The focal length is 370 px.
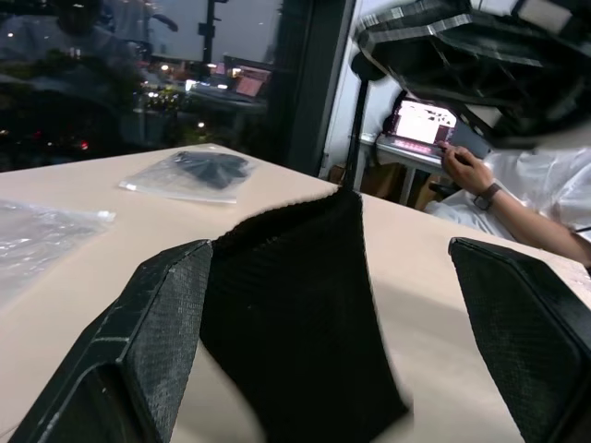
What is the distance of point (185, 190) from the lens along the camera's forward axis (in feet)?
1.901

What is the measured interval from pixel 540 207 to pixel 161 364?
1.029 meters

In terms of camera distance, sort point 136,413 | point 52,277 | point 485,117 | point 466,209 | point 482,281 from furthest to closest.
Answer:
point 466,209 → point 52,277 → point 485,117 → point 482,281 → point 136,413

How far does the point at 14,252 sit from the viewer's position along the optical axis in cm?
35.4

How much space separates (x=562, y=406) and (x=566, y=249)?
0.962 metres

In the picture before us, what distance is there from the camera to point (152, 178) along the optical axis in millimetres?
602

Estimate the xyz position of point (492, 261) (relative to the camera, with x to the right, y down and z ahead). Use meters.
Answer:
(0.044, 0.008, 0.082)

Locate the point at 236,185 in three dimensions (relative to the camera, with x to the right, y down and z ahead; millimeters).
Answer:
(-104, -68, 644)

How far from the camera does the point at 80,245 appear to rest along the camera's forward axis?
388 millimetres

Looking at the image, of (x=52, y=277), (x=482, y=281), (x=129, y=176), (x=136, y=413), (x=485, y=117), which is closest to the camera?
(x=136, y=413)

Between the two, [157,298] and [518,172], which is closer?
[157,298]

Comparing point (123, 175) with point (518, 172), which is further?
point (518, 172)

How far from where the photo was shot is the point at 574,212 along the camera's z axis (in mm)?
843

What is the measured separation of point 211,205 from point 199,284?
1.546 ft

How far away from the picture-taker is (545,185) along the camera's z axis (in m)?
0.888

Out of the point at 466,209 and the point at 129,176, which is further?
the point at 466,209

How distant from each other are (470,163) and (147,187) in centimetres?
73.5

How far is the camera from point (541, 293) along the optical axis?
0.067m

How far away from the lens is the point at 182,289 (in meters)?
0.079

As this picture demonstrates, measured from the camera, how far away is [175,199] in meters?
0.546

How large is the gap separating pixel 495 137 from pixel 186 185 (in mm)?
535

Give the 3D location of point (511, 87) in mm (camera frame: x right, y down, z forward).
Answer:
(66, -42, 112)

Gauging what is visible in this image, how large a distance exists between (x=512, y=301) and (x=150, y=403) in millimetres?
72
